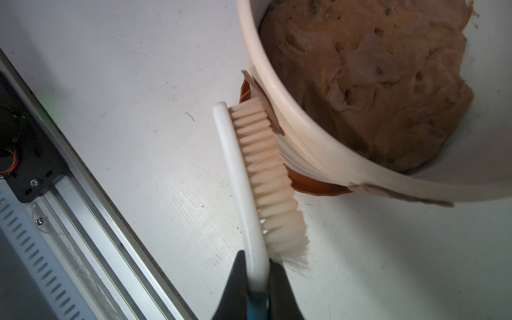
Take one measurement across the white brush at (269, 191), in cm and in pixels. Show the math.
Real size ≈ 3.0 cm
Edges: (235, 198), (291, 187)
Size in the image = sqrt((291 - 235)^2 + (198 - 187)^2) = 57 px
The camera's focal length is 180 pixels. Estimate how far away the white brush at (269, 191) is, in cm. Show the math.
Distance from the camera = focal length * real size / size in the image = 180 * 3.0 / 57 = 9.5 cm
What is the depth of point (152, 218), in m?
0.252
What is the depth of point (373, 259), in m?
0.240
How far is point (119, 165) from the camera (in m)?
0.260
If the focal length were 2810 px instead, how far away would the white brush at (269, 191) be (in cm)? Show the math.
Distance from the camera = focal length * real size / size in the image = 2810 * 3.0 / 57 = 147.9 cm
